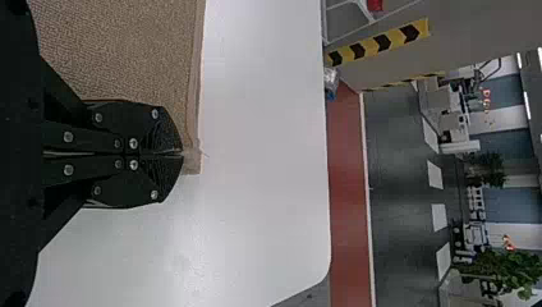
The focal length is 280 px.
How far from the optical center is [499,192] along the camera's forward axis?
11493 millimetres

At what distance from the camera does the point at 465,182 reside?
1187.3cm

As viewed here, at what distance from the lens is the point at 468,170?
11.89m

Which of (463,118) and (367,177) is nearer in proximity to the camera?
(367,177)

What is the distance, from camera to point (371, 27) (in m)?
2.03

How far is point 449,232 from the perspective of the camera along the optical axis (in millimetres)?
7166

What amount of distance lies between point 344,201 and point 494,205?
1263.2cm

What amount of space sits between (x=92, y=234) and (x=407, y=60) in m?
2.48

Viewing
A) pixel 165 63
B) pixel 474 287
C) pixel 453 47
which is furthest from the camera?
pixel 474 287

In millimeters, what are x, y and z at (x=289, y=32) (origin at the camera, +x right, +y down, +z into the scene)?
(21, -171, 396)

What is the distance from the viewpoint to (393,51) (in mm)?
2099

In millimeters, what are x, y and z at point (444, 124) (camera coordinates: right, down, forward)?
(4499, -734, 7339)

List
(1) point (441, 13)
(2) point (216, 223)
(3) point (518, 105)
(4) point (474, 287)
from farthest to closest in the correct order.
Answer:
(3) point (518, 105)
(4) point (474, 287)
(1) point (441, 13)
(2) point (216, 223)

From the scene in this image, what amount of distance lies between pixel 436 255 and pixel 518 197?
8771 mm

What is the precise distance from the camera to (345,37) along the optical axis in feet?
7.09

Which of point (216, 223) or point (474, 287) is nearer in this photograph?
point (216, 223)

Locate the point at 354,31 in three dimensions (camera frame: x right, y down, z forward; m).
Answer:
(0.602, -0.915, 2.090)

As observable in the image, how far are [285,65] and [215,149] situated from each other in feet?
0.57

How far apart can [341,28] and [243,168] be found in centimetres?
222.3

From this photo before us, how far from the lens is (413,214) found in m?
4.33

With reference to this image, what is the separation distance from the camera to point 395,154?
154.96 inches

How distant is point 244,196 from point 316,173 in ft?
0.49

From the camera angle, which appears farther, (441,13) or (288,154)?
(441,13)
